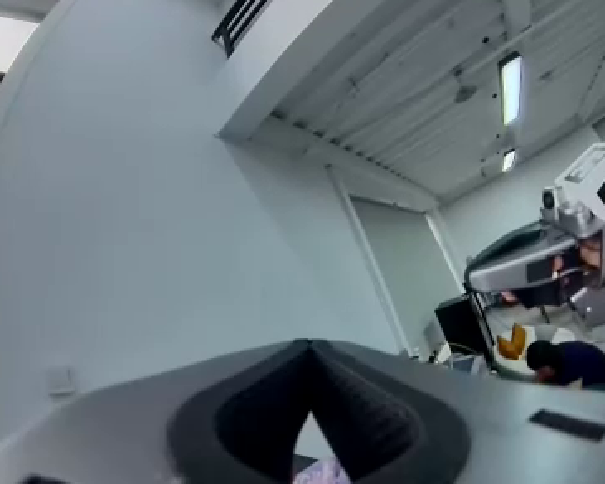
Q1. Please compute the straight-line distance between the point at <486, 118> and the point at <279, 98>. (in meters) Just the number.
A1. 2.82

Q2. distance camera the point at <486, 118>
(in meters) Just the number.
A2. 2.46

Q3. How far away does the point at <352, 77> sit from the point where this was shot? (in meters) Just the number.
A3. 1.49

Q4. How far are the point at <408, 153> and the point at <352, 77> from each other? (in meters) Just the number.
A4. 1.64

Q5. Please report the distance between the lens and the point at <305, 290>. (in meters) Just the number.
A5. 1.36

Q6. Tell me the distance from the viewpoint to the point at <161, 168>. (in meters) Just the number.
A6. 1.02

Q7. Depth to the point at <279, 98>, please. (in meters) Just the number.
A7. 1.23

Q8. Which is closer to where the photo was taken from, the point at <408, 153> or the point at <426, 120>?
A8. point at <426, 120>

